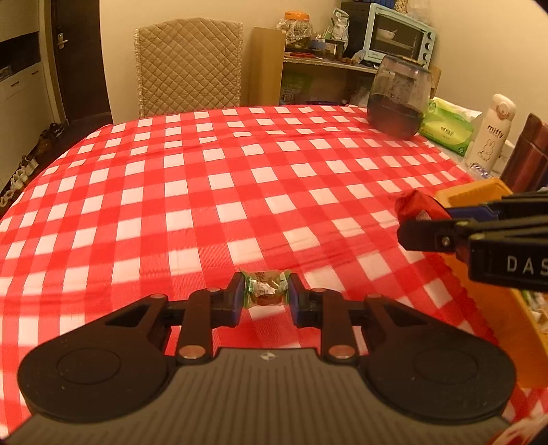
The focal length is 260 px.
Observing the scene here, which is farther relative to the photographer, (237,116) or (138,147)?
(237,116)

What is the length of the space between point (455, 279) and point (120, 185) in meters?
0.41

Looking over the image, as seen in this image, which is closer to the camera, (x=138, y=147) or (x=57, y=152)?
(x=138, y=147)

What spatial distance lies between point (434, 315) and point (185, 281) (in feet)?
0.74

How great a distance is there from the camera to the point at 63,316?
6.07 inches

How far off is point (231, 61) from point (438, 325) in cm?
107.0

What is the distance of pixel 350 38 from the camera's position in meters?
0.95

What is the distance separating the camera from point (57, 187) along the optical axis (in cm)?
27.2

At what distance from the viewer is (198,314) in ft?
0.27

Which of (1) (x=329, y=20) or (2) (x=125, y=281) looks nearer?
(2) (x=125, y=281)

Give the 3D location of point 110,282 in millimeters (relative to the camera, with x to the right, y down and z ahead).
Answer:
(-136, 58, 187)

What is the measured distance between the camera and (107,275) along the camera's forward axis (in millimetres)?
192

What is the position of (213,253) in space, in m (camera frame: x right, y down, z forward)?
(-0.047, 0.033, 0.223)

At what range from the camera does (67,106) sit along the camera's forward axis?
204.3 cm

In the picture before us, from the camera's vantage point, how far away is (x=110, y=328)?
6.4 centimetres

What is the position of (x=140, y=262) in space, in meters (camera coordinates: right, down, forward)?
(-0.112, 0.042, 0.206)

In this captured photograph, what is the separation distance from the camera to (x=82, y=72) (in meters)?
1.86

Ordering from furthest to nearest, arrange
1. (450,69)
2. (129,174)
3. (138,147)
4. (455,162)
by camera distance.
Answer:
(450,69) > (455,162) > (138,147) > (129,174)

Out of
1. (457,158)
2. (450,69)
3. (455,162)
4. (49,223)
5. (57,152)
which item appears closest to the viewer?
(49,223)

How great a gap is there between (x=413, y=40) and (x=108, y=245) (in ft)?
4.72

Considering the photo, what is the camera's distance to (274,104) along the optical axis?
930 millimetres

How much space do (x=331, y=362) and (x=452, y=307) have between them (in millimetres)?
220

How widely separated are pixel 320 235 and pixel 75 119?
10.467ft
